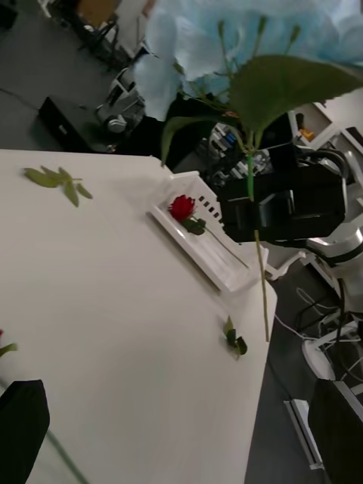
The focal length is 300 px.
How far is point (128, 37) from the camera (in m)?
5.60
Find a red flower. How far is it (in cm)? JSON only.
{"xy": [181, 209], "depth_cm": 88.0}
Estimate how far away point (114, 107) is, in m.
2.35
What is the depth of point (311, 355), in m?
2.84
